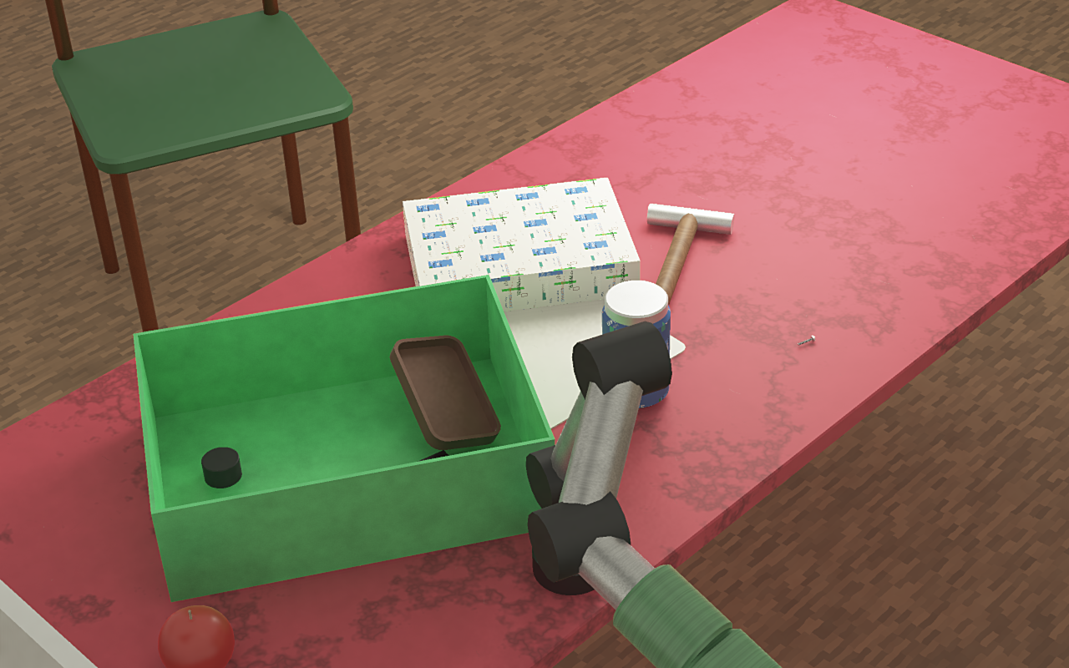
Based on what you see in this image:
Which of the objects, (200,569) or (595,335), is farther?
(595,335)

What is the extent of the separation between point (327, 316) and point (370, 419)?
125mm

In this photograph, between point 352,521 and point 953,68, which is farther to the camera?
point 953,68

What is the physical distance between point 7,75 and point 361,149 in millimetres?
934

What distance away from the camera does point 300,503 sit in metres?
1.674

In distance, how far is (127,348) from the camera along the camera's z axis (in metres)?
3.100

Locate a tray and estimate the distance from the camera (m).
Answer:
(444, 392), 1.894 m

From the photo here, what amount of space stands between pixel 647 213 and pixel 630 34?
189.6 cm

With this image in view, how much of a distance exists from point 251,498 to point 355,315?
1.085ft

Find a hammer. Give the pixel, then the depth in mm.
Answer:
(684,236), 2161 mm

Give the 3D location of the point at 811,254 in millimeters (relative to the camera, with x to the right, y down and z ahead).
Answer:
(352, -101, 2169)

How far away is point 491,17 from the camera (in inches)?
162.18

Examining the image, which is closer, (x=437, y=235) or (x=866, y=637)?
(x=437, y=235)

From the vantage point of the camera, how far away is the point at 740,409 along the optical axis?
6.319ft

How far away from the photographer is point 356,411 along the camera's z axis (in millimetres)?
1937

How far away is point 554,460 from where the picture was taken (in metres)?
1.608

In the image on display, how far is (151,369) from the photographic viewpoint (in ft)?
6.229

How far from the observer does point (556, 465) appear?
160.8cm

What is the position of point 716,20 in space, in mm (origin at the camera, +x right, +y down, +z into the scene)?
(435, -748, 4072)
